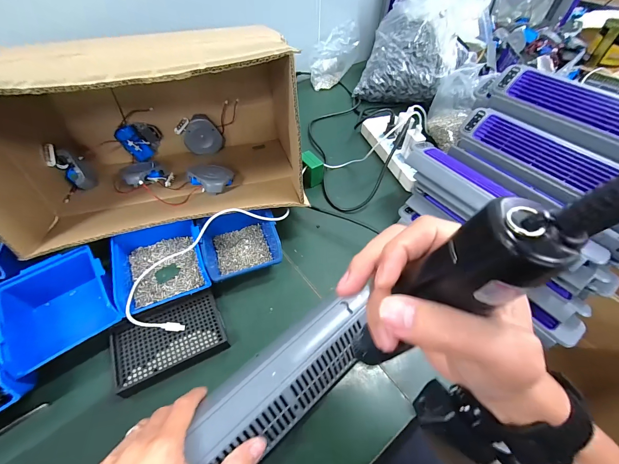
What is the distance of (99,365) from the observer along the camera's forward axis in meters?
0.379

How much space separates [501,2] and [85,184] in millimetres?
1661

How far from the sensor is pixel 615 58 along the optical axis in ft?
3.028

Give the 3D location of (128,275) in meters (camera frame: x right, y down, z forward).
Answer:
(-0.271, 0.065, 0.427)

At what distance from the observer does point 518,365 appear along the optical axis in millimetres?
123

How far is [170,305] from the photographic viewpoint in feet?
1.380

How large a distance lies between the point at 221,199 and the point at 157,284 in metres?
0.176

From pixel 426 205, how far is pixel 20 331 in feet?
2.051

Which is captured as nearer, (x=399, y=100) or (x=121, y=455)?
(x=121, y=455)

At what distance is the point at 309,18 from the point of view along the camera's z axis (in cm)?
82.8

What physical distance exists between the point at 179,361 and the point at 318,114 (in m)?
0.650

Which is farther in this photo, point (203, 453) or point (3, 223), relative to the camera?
point (3, 223)

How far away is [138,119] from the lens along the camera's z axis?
22.88 inches

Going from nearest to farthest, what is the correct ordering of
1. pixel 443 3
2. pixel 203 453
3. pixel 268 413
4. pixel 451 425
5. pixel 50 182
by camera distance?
pixel 451 425 → pixel 203 453 → pixel 268 413 → pixel 50 182 → pixel 443 3

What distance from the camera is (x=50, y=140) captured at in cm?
50.2

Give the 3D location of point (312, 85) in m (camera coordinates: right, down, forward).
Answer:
(0.010, -0.440, 0.861)

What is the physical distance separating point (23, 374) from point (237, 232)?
0.317 metres

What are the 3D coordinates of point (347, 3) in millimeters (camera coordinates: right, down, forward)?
(110, -657, 823)

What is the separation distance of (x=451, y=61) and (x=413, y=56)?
0.091m

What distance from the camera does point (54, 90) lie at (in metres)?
0.291

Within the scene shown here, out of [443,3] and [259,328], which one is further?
[443,3]

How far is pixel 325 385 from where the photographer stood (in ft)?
1.060

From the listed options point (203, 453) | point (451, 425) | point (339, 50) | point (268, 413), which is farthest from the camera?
point (339, 50)
